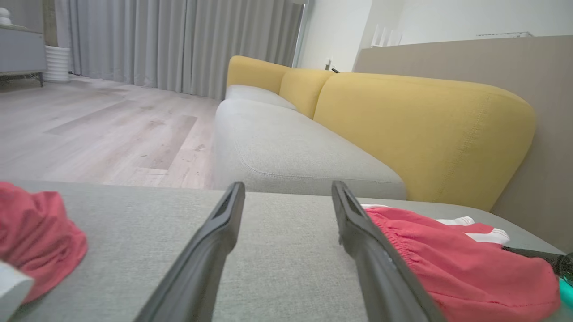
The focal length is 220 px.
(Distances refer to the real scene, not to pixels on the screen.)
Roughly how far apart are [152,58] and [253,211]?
3.57m

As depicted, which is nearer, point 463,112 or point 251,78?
point 463,112

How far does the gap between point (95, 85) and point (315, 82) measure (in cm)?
262.8

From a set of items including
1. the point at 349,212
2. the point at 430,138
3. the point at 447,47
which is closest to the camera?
the point at 349,212

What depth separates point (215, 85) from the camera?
3276 mm

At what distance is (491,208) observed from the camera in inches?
29.83

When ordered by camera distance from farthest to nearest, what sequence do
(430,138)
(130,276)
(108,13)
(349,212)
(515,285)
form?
(108,13)
(430,138)
(515,285)
(130,276)
(349,212)

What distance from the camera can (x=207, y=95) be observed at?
330.9cm

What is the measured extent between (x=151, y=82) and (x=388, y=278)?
12.453ft

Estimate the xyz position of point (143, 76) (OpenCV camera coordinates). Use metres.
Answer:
(-2.003, -1.328, 2.992)

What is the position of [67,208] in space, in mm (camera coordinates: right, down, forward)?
(-240, 41, 228)

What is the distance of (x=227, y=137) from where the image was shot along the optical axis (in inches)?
29.70

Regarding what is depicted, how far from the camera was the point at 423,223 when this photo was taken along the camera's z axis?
26.2cm

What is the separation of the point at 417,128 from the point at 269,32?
3.14 meters

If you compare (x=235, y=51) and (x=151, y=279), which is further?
(x=235, y=51)

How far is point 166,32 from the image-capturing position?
9.343 feet

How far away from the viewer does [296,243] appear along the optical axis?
9.75 inches

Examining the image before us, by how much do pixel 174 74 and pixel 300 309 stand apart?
3.65 metres

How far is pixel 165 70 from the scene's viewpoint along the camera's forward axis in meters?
3.03

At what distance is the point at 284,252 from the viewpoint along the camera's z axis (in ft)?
0.75

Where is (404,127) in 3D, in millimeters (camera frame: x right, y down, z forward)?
(432, -162, 802)

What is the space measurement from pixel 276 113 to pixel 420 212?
835mm

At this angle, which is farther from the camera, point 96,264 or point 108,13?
point 108,13
